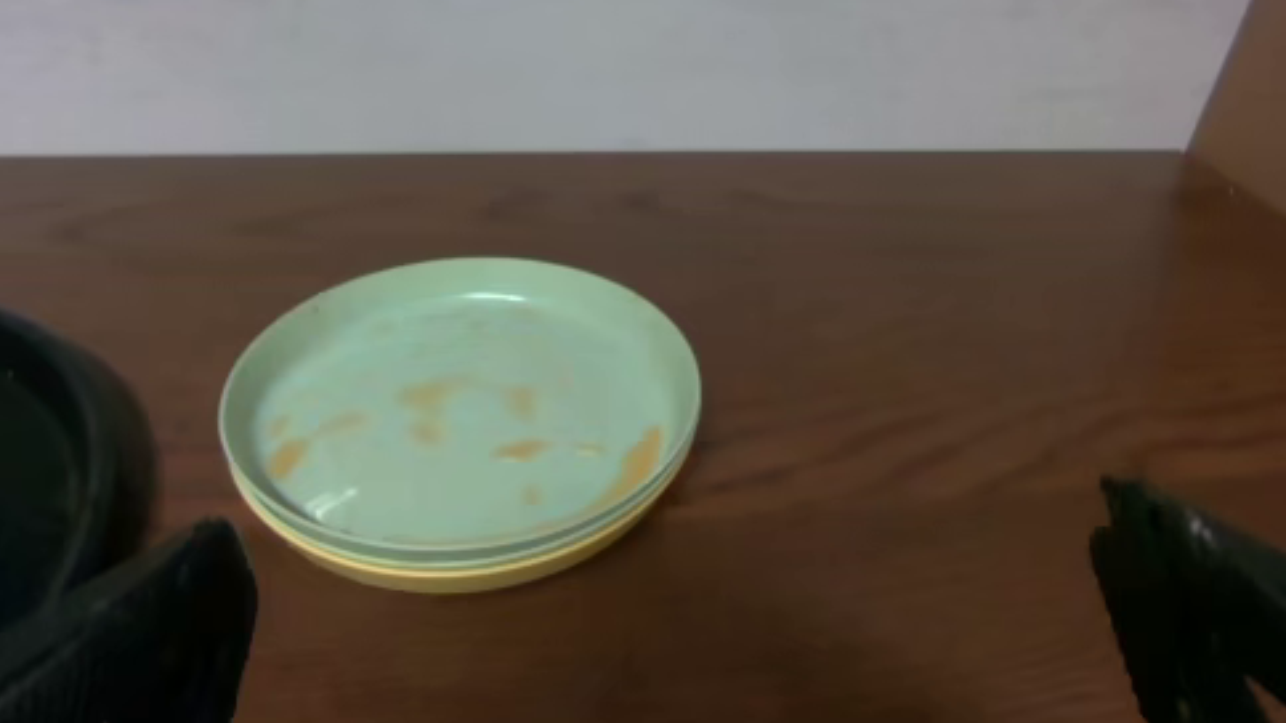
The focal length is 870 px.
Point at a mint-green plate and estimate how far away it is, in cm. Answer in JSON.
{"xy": [460, 400], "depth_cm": 35.7}
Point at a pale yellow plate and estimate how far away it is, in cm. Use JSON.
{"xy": [437, 580], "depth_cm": 27.9}
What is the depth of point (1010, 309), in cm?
47.0
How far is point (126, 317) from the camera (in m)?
0.41
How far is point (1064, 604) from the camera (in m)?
0.30
